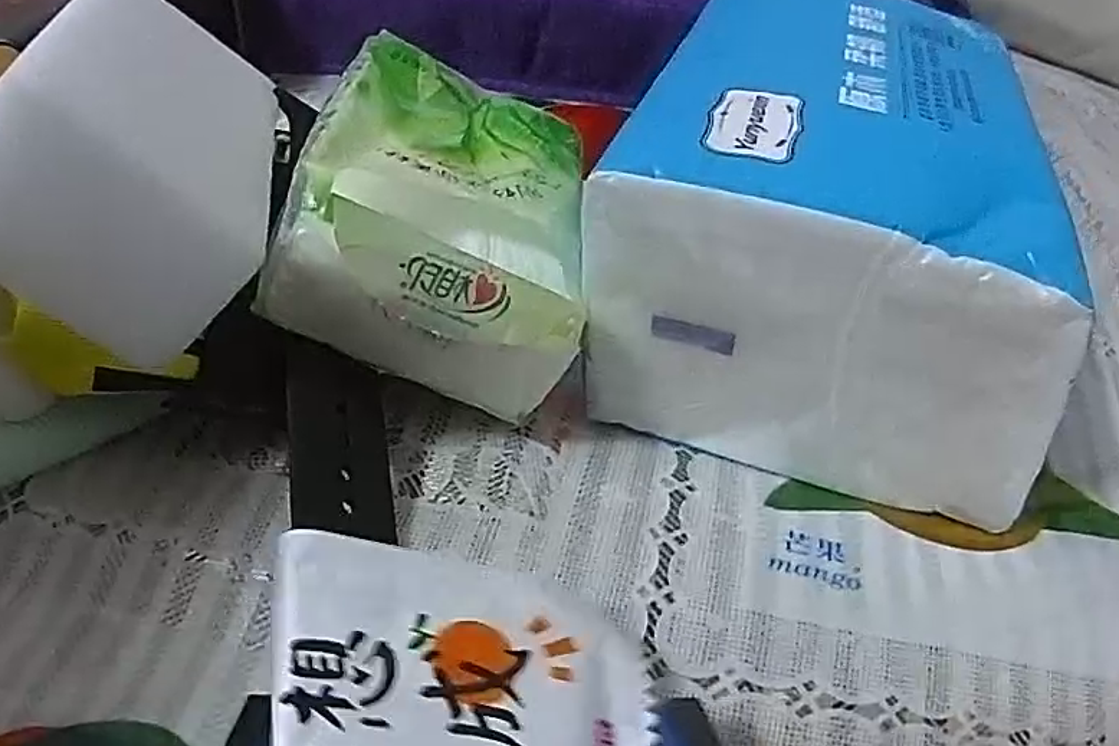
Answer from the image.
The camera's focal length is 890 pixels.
(1) So the gripper opens to 4 cm. Is the small green tissue packet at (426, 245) narrow enough for it? (yes/no)
Solution: No
(2) quick one: does the blue tissue pack move right or left to get to the small green tissue packet?
Solution: left
